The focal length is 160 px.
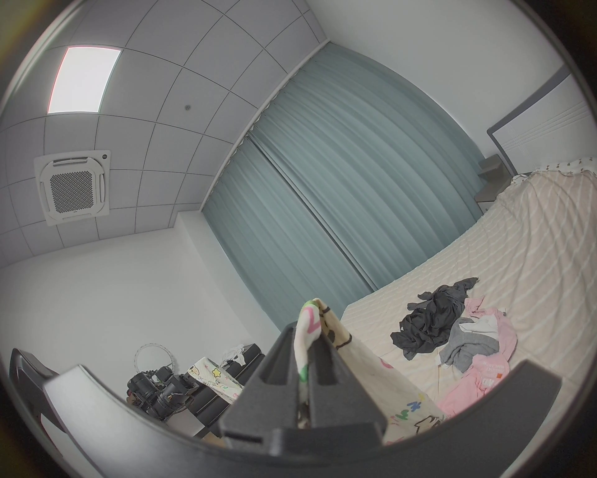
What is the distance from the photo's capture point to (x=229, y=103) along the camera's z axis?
1.434 meters

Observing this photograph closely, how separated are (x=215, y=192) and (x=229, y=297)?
1708 millimetres

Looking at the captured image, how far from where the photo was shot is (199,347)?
1699mm

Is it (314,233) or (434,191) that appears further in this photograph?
(314,233)

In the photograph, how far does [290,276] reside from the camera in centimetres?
201.7

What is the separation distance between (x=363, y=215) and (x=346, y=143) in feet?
2.442

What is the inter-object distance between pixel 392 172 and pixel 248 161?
177.0cm

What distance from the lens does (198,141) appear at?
5.298 feet

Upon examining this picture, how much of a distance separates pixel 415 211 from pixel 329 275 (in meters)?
1.100

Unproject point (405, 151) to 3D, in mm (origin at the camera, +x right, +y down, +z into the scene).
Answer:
(989, -813, 1197)

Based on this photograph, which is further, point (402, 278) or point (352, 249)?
point (352, 249)

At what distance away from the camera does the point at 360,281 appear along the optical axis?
5.265 feet

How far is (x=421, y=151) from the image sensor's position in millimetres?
1130

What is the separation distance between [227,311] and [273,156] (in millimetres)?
2197

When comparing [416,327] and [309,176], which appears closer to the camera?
[416,327]

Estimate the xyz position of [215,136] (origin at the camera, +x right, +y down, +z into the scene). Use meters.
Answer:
(-1.066, -1.327, 1.711)

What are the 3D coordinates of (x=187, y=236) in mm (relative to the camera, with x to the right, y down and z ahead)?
(-1776, -44, 2277)

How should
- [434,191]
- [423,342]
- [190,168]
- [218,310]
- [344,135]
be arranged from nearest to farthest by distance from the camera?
[423,342]
[434,191]
[344,135]
[190,168]
[218,310]

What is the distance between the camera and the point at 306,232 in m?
1.809

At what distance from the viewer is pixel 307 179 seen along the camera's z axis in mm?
1692

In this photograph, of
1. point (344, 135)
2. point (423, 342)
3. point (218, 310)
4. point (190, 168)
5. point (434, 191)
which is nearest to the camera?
point (423, 342)

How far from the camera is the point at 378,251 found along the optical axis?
4.864 feet

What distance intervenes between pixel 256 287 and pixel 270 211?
1.162 m
